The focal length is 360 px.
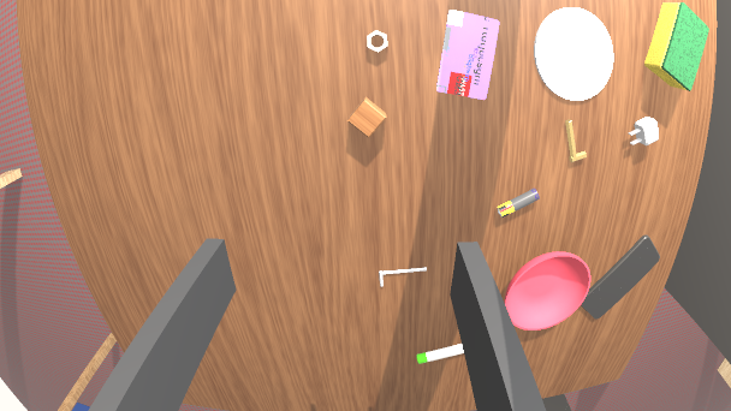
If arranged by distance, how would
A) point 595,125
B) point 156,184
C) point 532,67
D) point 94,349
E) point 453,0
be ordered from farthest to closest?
point 94,349
point 156,184
point 595,125
point 532,67
point 453,0

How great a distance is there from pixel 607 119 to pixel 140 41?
54.7cm

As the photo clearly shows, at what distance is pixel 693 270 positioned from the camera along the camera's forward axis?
663mm

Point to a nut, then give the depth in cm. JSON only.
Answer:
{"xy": [380, 34], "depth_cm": 31.3}

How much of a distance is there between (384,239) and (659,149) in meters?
0.387

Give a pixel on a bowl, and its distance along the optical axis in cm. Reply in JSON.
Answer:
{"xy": [547, 290], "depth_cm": 44.2}

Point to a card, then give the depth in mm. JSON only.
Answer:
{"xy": [468, 54], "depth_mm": 326}

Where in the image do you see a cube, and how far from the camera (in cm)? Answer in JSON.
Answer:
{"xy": [367, 117], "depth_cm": 33.1}

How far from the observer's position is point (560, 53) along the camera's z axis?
0.316 meters

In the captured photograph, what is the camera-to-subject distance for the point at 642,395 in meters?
1.727

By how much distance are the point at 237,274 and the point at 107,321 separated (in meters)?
0.324

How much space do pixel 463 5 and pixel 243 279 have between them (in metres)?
0.415

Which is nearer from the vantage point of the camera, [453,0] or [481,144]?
[453,0]

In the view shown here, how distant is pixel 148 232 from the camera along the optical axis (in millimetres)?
422

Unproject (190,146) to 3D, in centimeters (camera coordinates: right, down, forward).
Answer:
(-20.0, -6.8, 37.2)

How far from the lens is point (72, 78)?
1.092ft

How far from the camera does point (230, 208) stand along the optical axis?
1.325ft

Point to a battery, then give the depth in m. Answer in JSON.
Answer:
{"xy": [518, 202], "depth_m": 0.379}

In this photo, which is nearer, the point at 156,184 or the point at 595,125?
the point at 595,125

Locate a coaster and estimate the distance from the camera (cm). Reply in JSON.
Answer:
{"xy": [574, 53], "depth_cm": 31.5}

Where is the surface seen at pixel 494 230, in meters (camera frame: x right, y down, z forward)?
(0.154, 0.030, 0.409)

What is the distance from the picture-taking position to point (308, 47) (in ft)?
1.077

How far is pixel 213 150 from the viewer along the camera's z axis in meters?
0.374
